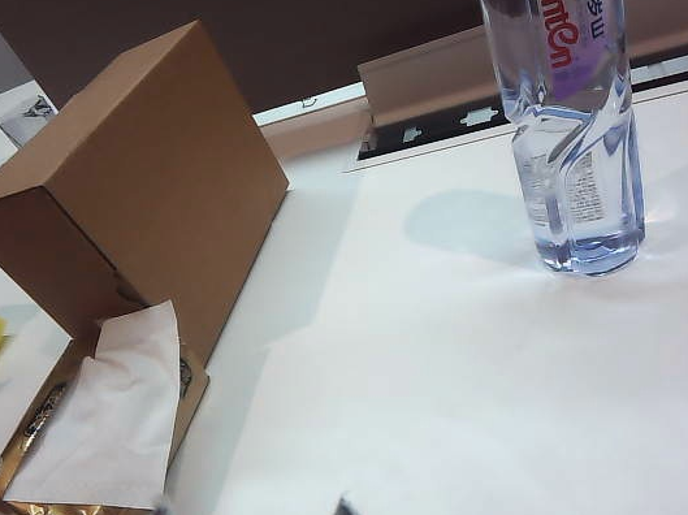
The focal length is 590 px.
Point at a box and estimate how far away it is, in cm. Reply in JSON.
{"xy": [135, 219], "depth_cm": 39.1}
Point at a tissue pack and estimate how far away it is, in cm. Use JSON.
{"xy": [85, 453], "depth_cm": 33.7}
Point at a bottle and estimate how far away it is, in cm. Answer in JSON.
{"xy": [566, 128], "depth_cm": 29.7}
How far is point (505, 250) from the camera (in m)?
0.40
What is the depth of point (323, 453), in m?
0.34
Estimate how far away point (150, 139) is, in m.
0.41
